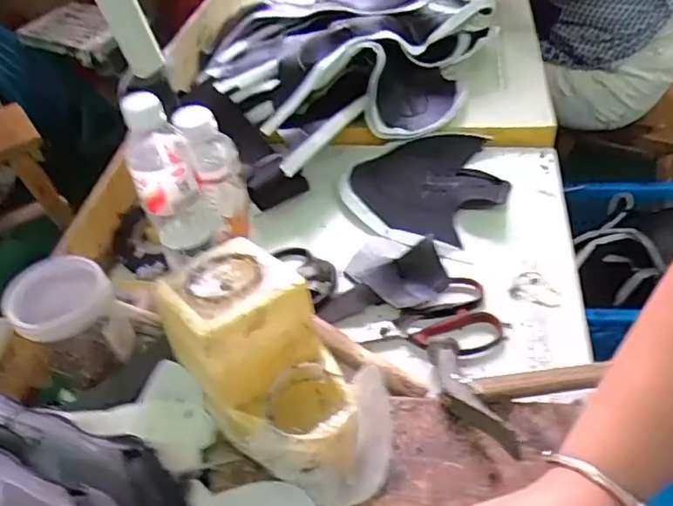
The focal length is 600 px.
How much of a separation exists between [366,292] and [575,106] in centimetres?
79.6

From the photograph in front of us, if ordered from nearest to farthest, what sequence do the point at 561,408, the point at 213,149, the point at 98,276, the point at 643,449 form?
the point at 643,449 → the point at 561,408 → the point at 98,276 → the point at 213,149

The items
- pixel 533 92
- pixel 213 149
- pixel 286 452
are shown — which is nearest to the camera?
pixel 286 452

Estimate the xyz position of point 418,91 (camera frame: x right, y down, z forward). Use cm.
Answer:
(11.8, -23.1, 85.6)

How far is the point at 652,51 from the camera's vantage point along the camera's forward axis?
1.122m

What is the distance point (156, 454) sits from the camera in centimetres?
48.5

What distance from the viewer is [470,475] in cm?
47.6

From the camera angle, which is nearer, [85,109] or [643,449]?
[643,449]

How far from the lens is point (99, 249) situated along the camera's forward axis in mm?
682

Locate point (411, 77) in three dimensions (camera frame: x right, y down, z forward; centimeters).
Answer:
(10.6, -25.0, 85.2)

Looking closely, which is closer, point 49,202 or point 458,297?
point 458,297

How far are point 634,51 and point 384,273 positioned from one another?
79.5cm

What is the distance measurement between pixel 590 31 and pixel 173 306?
39.61 inches

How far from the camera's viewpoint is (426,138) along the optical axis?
2.683 feet

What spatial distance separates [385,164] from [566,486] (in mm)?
549

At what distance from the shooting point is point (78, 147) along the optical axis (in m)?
1.939

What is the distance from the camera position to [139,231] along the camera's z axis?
70.9 centimetres

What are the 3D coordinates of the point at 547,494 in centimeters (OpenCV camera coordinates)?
(10.9, 12.5, 31.0)

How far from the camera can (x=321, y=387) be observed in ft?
1.653

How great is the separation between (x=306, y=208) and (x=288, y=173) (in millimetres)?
53

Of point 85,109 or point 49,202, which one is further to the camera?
point 85,109

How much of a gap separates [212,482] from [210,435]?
0.040m

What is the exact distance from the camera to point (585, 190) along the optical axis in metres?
1.216
